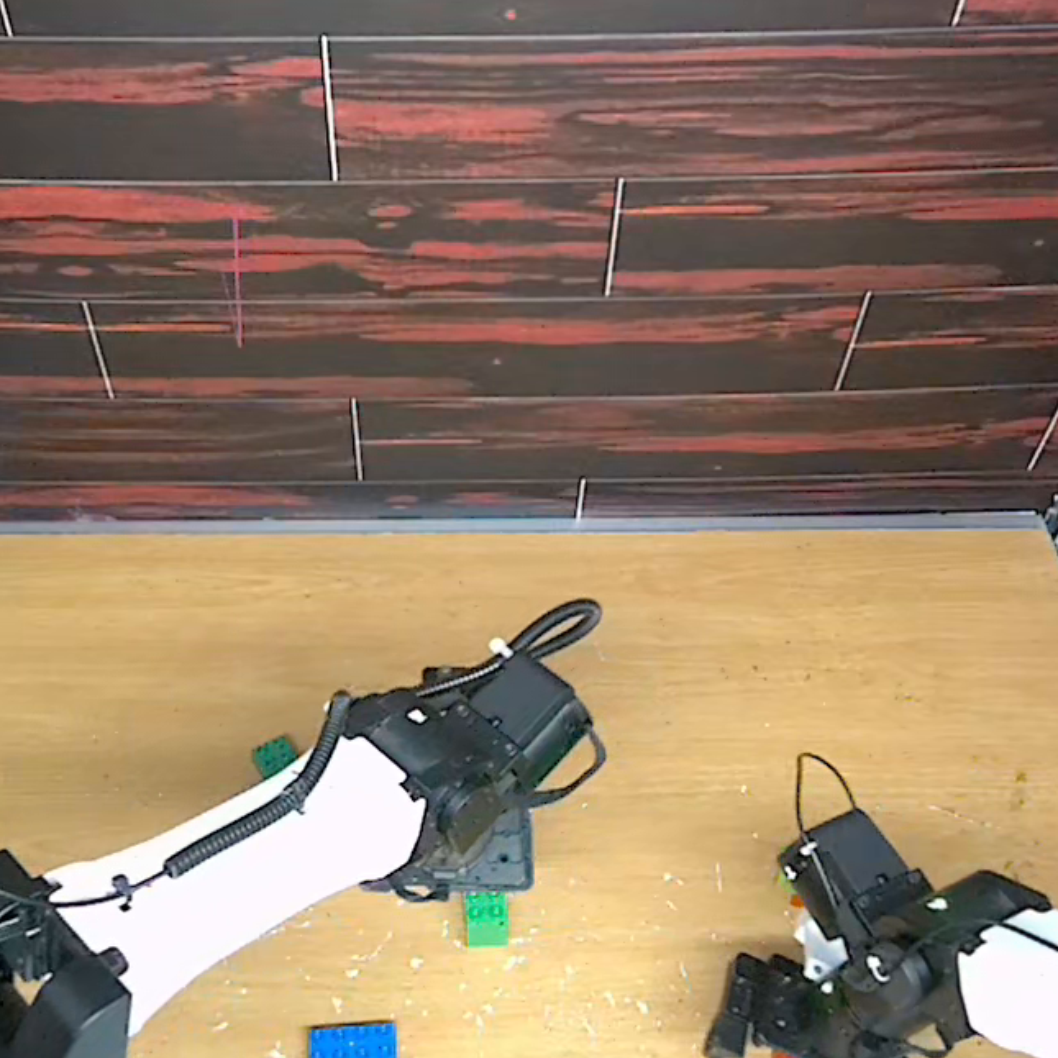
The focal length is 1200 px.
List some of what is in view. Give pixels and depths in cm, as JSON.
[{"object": "blue 2x4 lego brick", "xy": [361, 1050], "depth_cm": 86.9}]
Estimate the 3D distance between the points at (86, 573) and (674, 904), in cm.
65.7
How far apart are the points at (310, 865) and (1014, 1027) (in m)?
0.36
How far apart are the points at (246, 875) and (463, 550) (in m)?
0.73
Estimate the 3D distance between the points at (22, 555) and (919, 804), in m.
0.88
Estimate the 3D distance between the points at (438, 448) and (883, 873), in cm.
61.2
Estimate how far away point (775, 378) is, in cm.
110.0
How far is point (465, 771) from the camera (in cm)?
59.9
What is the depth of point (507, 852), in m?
0.78
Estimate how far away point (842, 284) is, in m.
1.03
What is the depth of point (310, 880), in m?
0.56
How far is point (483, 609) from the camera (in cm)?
116.4
